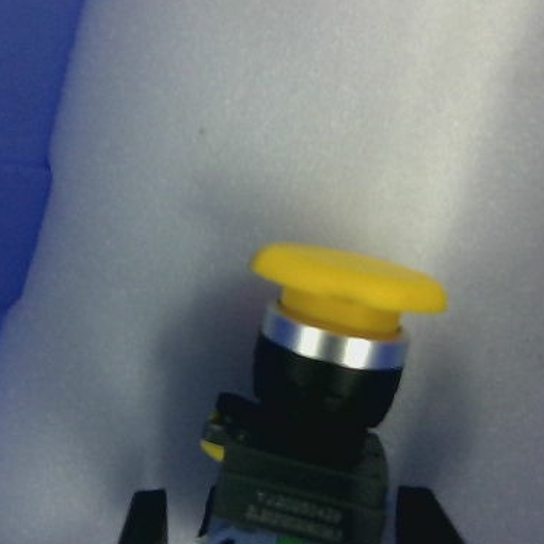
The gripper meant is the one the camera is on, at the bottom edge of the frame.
To get the tool pointing straight at the yellow-capped button, which way do I go and by how much?
0.3in right, 2.4in up.
